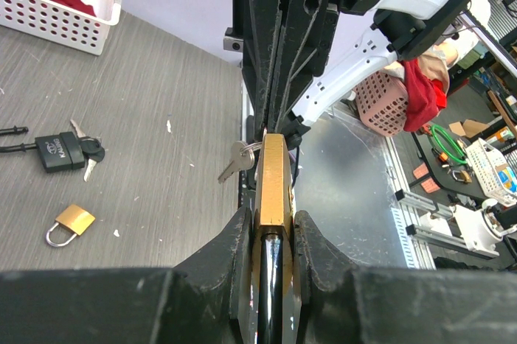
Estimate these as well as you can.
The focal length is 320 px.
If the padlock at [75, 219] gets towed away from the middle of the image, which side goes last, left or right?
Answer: right
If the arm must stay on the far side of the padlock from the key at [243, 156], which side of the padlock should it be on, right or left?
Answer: left
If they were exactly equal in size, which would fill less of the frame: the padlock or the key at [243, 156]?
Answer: the padlock
